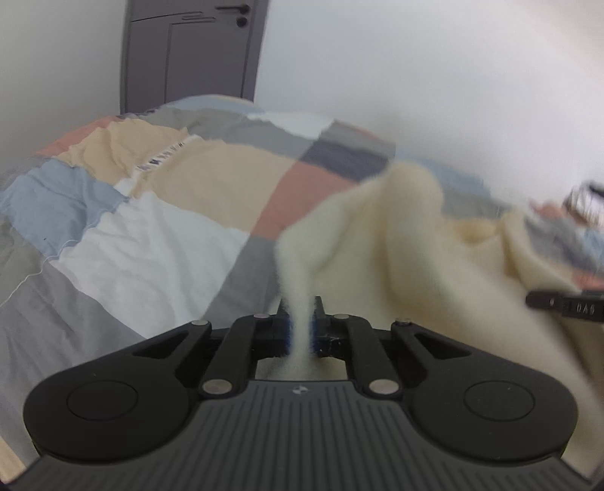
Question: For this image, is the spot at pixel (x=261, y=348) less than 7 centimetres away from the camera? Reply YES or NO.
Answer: NO

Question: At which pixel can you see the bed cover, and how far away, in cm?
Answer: (x=158, y=234), 27.9 centimetres

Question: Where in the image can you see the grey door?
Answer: (x=192, y=56)

